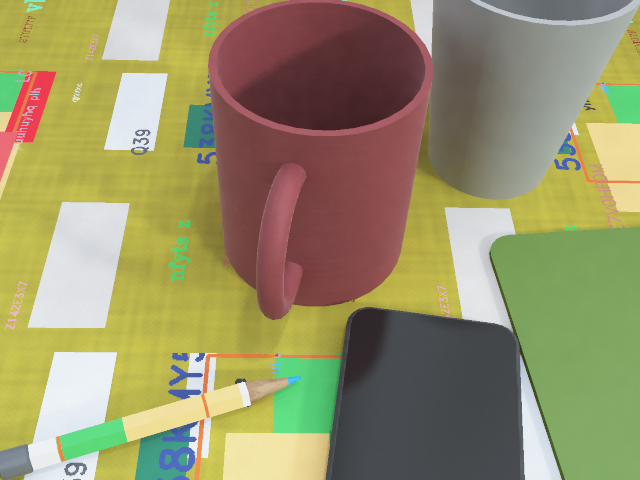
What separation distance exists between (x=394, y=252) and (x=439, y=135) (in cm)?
7.0

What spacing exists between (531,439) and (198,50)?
0.288 meters

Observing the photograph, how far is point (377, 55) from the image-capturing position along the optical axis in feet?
1.059

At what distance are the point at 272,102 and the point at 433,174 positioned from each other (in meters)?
0.096

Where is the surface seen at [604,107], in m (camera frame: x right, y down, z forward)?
(0.160, -0.074, 0.432)

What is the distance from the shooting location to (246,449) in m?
0.292

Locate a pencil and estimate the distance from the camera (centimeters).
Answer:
[135, 426], 28.5 centimeters

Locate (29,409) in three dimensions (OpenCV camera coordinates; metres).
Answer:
(-0.113, 0.066, 0.299)

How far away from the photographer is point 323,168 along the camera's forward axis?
0.272 metres

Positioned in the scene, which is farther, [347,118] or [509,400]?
[347,118]

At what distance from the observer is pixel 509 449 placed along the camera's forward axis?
11.29 inches

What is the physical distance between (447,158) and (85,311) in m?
0.183

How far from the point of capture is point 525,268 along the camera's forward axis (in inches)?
13.80

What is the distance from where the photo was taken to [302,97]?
350 millimetres

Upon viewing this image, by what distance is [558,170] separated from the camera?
39.8 centimetres

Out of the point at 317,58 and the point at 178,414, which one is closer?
the point at 178,414

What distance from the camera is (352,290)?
1.093 feet
